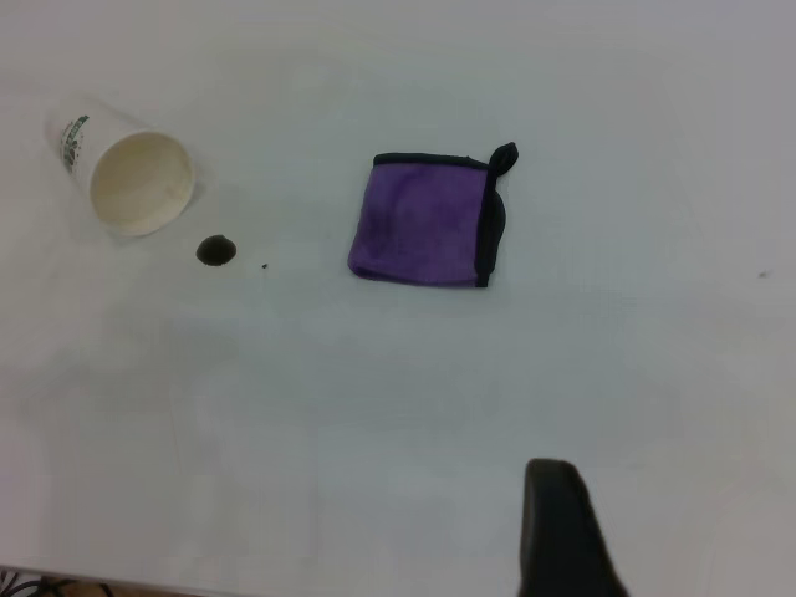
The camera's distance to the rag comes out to 23 in.
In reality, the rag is 5 in wide.
